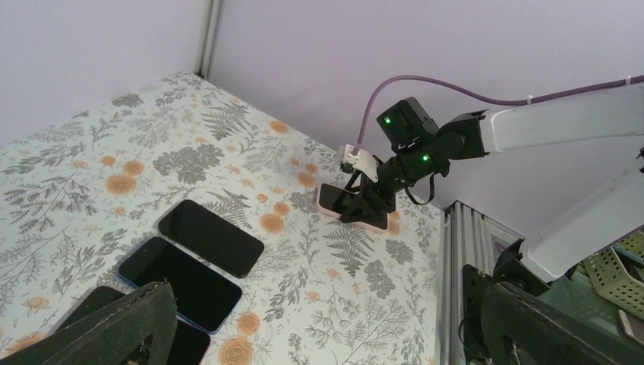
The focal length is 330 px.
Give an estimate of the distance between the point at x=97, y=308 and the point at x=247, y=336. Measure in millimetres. 171 mm
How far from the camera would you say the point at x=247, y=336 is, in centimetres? 41 cm
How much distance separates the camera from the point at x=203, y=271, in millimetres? 440 mm
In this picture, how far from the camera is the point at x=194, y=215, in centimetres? 50 cm
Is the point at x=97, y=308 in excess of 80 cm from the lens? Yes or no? no
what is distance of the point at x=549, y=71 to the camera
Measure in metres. 0.62 m
